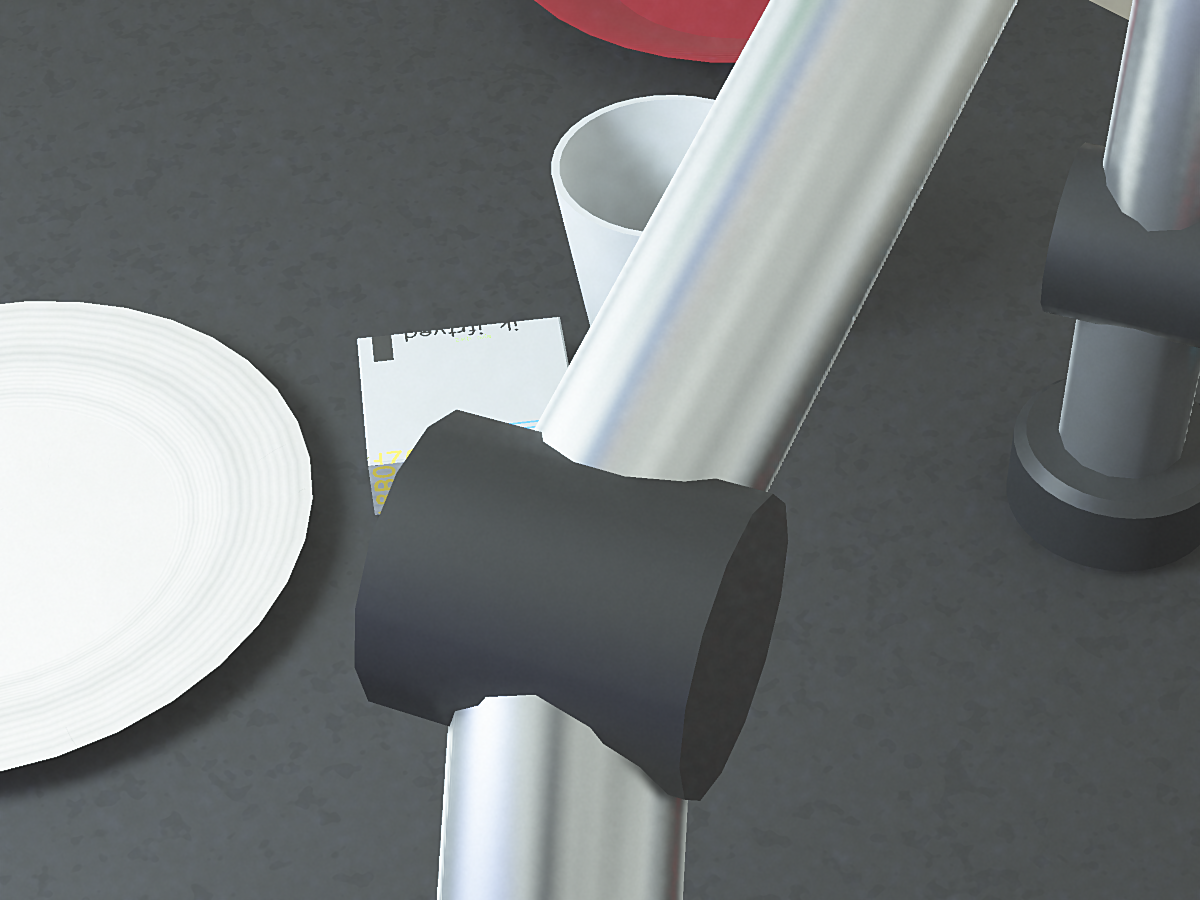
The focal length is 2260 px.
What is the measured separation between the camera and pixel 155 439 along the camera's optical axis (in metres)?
0.866

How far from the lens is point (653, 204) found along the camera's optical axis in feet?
2.983

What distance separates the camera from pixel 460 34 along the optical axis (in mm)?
1068

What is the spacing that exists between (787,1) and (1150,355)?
350 mm

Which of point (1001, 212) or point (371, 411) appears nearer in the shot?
point (371, 411)

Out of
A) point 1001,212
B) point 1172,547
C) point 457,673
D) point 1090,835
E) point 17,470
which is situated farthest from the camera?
point 1001,212

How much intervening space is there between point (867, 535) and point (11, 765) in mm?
313

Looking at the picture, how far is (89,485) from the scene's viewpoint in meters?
0.851

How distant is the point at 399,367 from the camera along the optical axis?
33.84 inches

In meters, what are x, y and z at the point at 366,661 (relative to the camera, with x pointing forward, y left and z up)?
(0.406, 0.042, -0.038)

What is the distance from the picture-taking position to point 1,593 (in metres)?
0.813

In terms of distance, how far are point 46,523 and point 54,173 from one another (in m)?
0.223

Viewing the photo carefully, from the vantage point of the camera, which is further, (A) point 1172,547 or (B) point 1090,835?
(A) point 1172,547

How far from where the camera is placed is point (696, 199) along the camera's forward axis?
0.427m

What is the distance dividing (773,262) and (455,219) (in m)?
0.561

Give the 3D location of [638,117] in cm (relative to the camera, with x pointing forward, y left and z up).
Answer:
(88.6, -1.5, 13.1)

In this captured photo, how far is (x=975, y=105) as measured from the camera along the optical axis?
1017 millimetres

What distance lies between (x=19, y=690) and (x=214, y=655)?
68mm

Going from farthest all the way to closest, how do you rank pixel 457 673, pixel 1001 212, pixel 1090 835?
pixel 1001 212, pixel 1090 835, pixel 457 673

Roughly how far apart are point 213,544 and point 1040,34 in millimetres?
478

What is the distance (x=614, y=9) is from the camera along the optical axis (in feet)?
3.501

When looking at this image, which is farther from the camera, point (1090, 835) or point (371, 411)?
point (371, 411)

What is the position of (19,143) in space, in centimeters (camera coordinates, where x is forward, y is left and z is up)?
(101.5, 26.1, 13.8)
